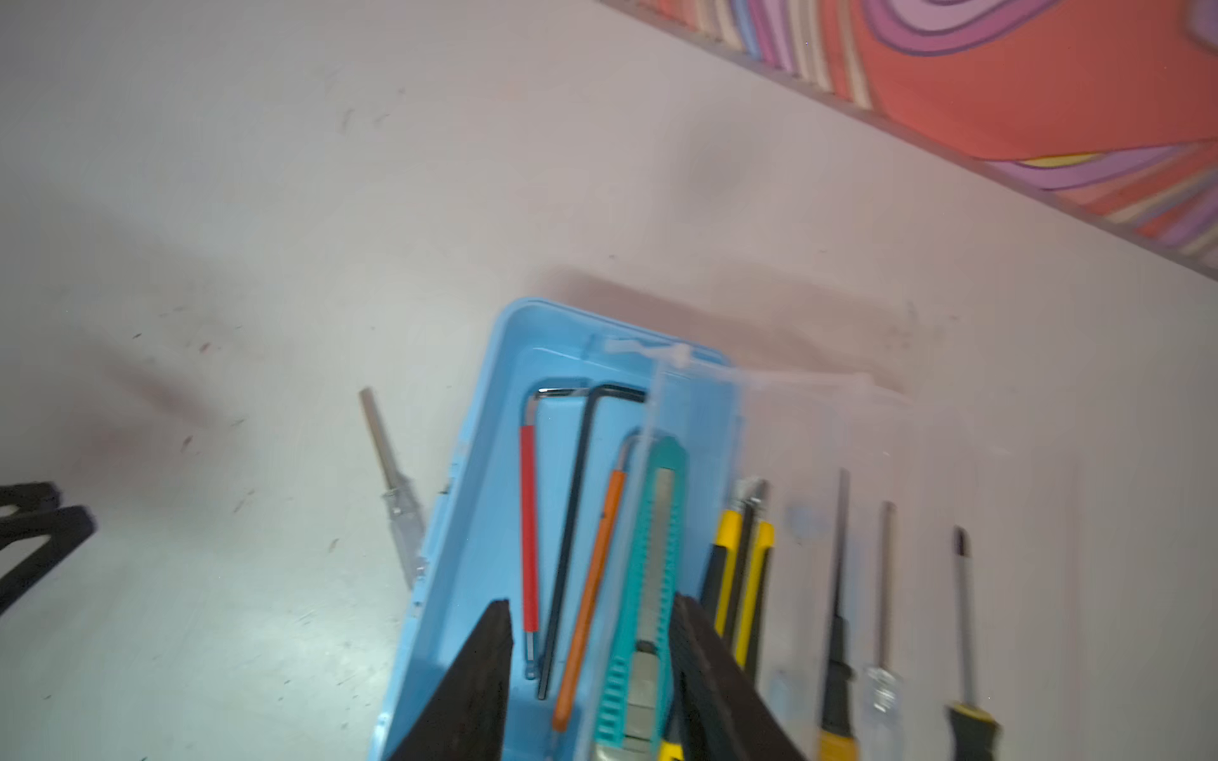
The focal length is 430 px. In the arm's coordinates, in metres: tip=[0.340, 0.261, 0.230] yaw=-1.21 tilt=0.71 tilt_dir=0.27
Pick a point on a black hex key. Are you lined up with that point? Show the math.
Black hex key: pixel (571, 527)
Spot straight below the gripper: (558, 530)
Offset right in the image ≈ 0.009 m
Offset up in the image ≈ 0.002 m
Image right, in the arm's axes = (cos(yaw), sin(yaw)) = (cos(-1.21), sin(-1.21)) = (0.353, -0.936)
Image up, in the arm's axes = (-sin(yaw), cos(yaw)) = (0.936, 0.353)
Move = offset right · image right + offset up · image up = 0.009 · (0.353, -0.936) + 0.002 · (0.936, 0.353) = (0.005, -0.008) m
New position = tip + move = (0.340, 0.261) + (0.005, -0.008) = (0.345, 0.253) m
Length of the move = √(0.005² + (-0.008)²) = 0.009 m
Lined up (within 0.02 m)? 0.009 < 0.02, so yes
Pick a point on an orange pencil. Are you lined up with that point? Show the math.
Orange pencil: pixel (597, 579)
Spot straight below the gripper: (558, 530)
Offset right in the image ≈ 0.026 m
Offset up in the image ≈ -0.030 m
Image right, in the arm's axes = (cos(yaw), sin(yaw)) = (cos(-1.21), sin(-1.21)) = (0.353, -0.936)
Image up, in the arm's axes = (-sin(yaw), cos(yaw)) = (0.936, 0.353)
Move = offset right · image right + offset up · image up = 0.026 · (0.353, -0.936) + (-0.030) · (0.936, 0.353) = (-0.019, -0.035) m
New position = tip + move = (0.340, 0.261) + (-0.019, -0.035) = (0.321, 0.226) m
Length of the move = √((-0.019)² + (-0.035)²) = 0.040 m
Lined up (within 0.02 m)? 0.040 ≥ 0.02, so no
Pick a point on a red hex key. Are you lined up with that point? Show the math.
Red hex key: pixel (528, 527)
Spot straight below the gripper: (558, 530)
Offset right in the image ≈ -0.020 m
Offset up in the image ≈ 0.002 m
Image right, in the arm's axes = (cos(yaw), sin(yaw)) = (cos(-1.21), sin(-1.21)) = (0.353, -0.936)
Image up, in the arm's axes = (-sin(yaw), cos(yaw)) = (0.936, 0.353)
Move = offset right · image right + offset up · image up = -0.020 · (0.353, -0.936) + 0.002 · (0.936, 0.353) = (-0.005, 0.019) m
New position = tip + move = (0.340, 0.261) + (-0.005, 0.019) = (0.335, 0.280) m
Length of the move = √((-0.005)² + 0.019²) = 0.01965 m
Lined up (within 0.02 m)? 0.01965 < 0.02, so yes
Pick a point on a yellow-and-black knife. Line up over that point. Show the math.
Yellow-and-black knife: pixel (744, 566)
Spot straight below the gripper: (558, 530)
Offset right in the image ≈ 0.095 m
Offset up in the image ≈ -0.011 m
Image right, in the arm's axes = (cos(yaw), sin(yaw)) = (cos(-1.21), sin(-1.21)) = (0.353, -0.936)
Image up, in the arm's axes = (-sin(yaw), cos(yaw)) = (0.936, 0.353)
Move = offset right · image right + offset up · image up = 0.095 · (0.353, -0.936) + (-0.011) · (0.936, 0.353) = (0.023, -0.093) m
New position = tip + move = (0.340, 0.261) + (0.023, -0.093) = (0.363, 0.168) m
Length of the move = √(0.023² + (-0.093)²) = 0.096 m
Lined up before moving (within 0.02 m)? 0.096 ≥ 0.02, so no
